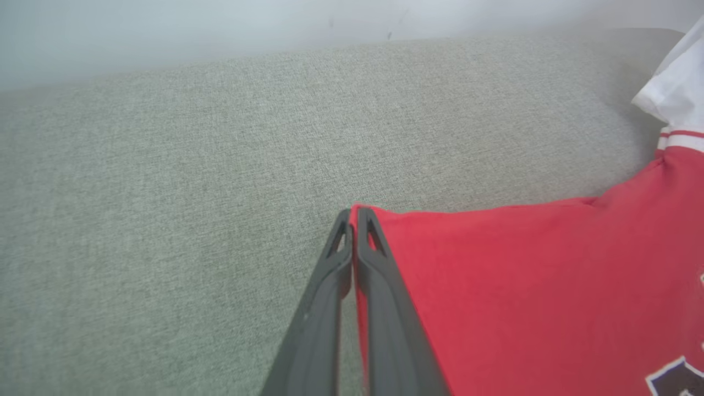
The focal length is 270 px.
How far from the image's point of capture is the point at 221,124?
0.542ft

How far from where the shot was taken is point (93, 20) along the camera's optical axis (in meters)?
0.24

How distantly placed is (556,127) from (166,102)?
29.3 cm

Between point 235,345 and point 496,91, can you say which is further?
point 496,91

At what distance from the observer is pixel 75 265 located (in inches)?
4.57

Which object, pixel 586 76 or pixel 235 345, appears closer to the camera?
pixel 235 345

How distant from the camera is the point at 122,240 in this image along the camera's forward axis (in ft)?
0.41

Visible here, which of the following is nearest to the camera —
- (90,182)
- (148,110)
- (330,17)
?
(90,182)

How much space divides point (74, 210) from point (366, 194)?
0.496 ft

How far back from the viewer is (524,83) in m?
0.24

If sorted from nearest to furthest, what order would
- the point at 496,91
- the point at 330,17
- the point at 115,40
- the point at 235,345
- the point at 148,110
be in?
the point at 235,345 → the point at 148,110 → the point at 496,91 → the point at 115,40 → the point at 330,17

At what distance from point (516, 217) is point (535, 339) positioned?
0.07m

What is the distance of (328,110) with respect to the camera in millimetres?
184

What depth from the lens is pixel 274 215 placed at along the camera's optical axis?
0.14 metres

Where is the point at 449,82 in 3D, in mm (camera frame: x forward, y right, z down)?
(222, 80, -106)

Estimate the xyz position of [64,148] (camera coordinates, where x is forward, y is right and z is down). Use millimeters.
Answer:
(143, -167, -35)

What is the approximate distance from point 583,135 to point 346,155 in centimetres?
20.5

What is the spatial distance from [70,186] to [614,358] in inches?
11.75

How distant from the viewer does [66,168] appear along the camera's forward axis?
13.8cm

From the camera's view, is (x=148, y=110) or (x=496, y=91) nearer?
(x=148, y=110)

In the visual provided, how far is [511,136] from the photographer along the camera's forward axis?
19.9 centimetres

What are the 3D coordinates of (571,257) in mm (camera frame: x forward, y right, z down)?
(153, 128, 29)

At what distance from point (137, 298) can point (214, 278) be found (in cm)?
3.3
